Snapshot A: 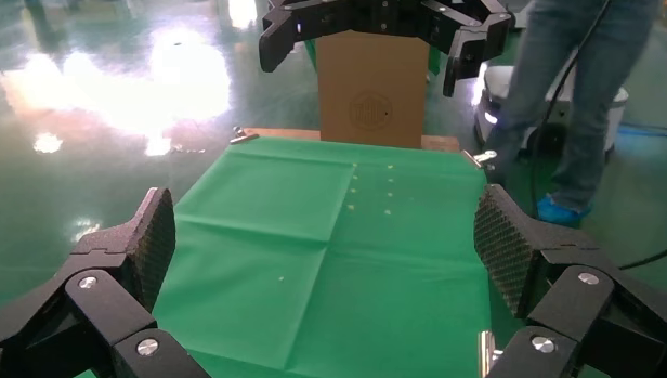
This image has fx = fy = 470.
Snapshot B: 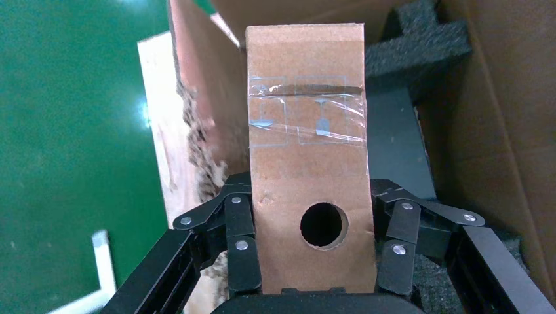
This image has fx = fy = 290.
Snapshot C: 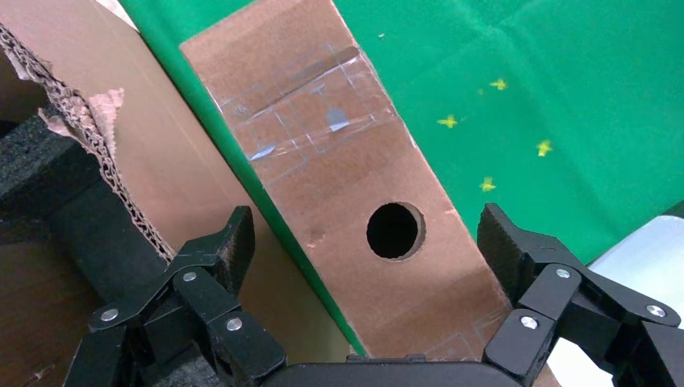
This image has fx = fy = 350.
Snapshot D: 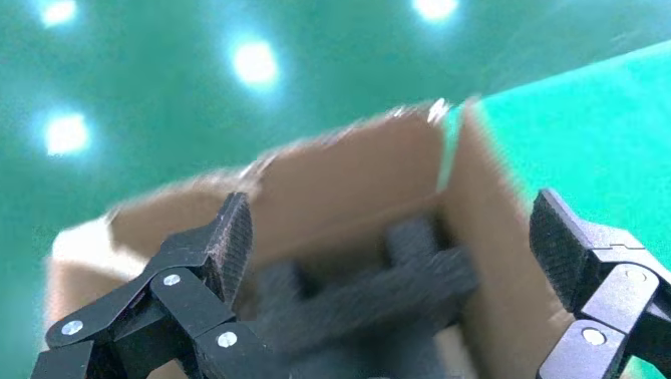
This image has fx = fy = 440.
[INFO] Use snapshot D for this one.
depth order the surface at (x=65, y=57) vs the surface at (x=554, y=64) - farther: The surface at (x=65, y=57).
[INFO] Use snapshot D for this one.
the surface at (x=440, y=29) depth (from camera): 0.546m.
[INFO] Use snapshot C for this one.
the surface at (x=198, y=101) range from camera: 0.325m.
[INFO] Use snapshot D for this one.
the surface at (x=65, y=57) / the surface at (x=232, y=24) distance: 0.224m.
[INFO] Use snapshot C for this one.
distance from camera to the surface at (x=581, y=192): 0.367m.
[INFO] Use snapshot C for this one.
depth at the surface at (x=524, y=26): 0.349m.
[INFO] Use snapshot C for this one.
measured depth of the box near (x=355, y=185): 0.133m.
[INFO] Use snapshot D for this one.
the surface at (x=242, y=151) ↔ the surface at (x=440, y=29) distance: 0.293m.
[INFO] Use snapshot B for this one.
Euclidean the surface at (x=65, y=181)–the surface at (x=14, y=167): 0.112m.
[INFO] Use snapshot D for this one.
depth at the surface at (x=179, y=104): 0.545m.
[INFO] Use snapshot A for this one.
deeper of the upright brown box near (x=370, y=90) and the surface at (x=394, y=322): The upright brown box near (x=370, y=90).
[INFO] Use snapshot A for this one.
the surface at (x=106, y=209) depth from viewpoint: 2.046m.
